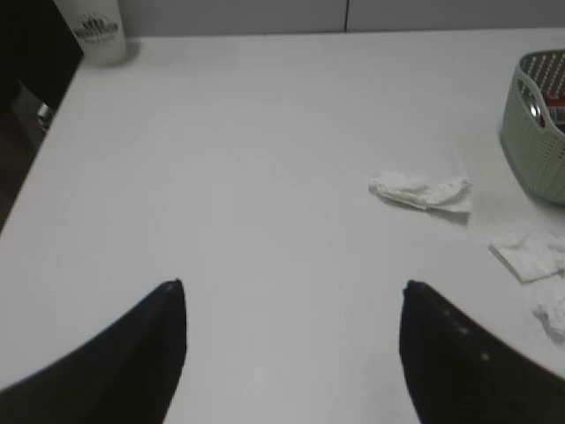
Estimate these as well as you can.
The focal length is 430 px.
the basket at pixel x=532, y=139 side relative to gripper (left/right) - right
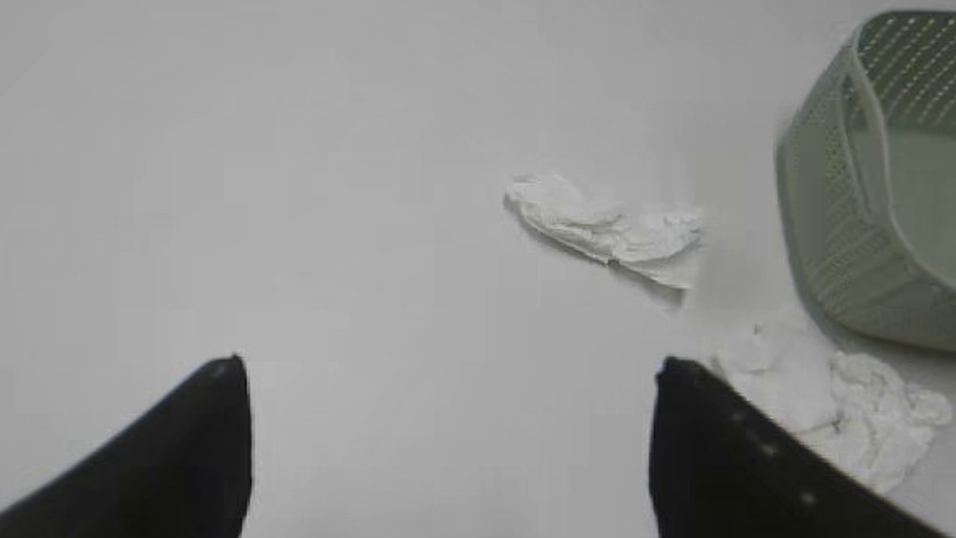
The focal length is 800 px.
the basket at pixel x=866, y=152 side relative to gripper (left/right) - right
